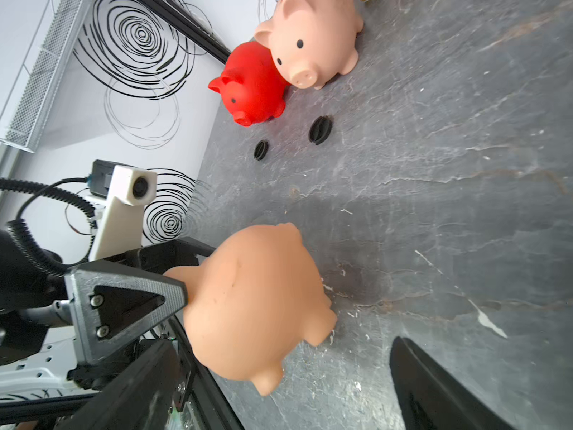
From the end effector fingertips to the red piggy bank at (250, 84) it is 36.0 centimeters.
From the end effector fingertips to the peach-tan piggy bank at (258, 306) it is 6.5 centimeters.
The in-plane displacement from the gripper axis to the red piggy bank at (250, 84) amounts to 5.2 centimeters to the left and 8.9 centimeters up.
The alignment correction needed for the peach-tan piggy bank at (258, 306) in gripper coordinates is 1.7 centimeters to the left and 3.4 centimeters down.
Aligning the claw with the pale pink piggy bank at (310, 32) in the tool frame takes 2.7 centimeters to the right and 13.5 centimeters up.
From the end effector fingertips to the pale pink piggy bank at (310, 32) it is 28.2 centimeters.
